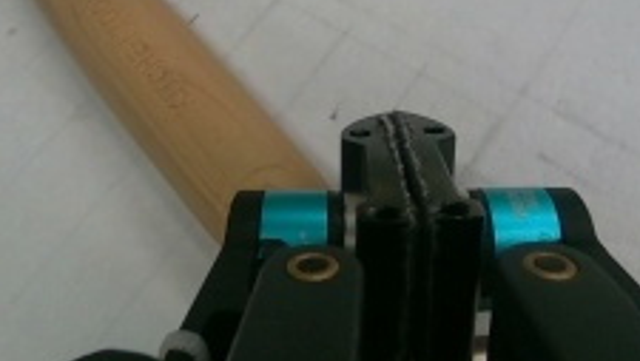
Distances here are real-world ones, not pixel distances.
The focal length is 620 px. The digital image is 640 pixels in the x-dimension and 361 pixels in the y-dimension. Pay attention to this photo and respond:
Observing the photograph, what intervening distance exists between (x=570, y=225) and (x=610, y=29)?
2.85 inches

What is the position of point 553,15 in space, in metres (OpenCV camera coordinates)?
(0.052, -0.037, 0.135)

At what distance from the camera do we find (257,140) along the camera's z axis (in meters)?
0.108

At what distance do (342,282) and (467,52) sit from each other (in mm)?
82

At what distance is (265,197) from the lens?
0.289 feet

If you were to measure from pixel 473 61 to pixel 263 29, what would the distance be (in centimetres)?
4.8

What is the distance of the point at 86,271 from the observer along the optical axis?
122 mm

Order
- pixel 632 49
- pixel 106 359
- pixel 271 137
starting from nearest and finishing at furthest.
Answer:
pixel 106 359, pixel 271 137, pixel 632 49

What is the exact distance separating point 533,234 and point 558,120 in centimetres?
5.4

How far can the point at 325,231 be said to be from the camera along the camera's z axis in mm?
84

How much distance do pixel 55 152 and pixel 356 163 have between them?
7.4 centimetres

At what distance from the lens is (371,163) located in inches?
3.47

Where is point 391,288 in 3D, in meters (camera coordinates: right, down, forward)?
(0.009, 0.013, 0.077)

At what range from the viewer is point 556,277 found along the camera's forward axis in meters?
0.069

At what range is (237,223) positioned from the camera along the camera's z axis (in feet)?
0.279

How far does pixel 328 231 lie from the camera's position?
84 millimetres

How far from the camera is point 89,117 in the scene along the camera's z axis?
136 mm

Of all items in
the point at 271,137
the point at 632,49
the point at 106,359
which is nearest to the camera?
the point at 106,359

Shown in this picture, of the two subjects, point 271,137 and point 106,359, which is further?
point 271,137

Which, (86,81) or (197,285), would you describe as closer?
(197,285)

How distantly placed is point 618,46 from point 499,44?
0.083 ft

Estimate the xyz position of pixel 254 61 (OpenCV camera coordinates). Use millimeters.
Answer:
(-15, -27, 138)

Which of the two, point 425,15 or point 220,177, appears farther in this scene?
point 425,15
